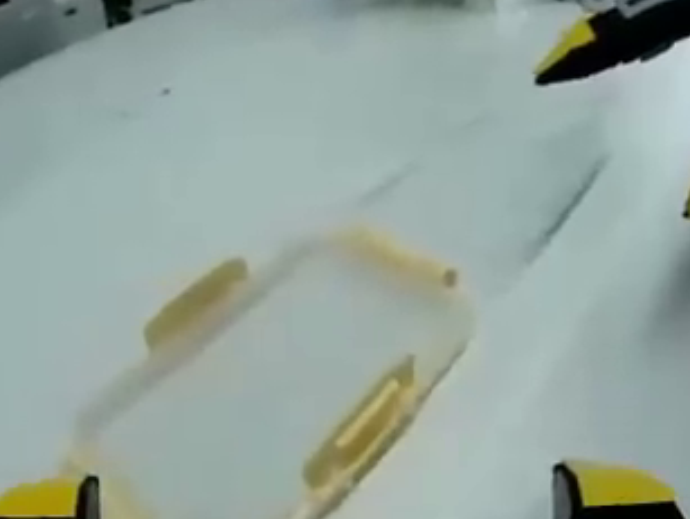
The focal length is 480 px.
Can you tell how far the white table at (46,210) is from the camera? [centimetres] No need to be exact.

roughly 33 centimetres

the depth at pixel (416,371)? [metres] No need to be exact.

roughly 0.20 metres

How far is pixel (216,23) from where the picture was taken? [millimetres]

roughly 755 millimetres

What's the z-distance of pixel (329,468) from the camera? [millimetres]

roughly 150 millimetres

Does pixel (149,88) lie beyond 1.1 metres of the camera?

no

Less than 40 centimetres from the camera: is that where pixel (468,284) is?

yes

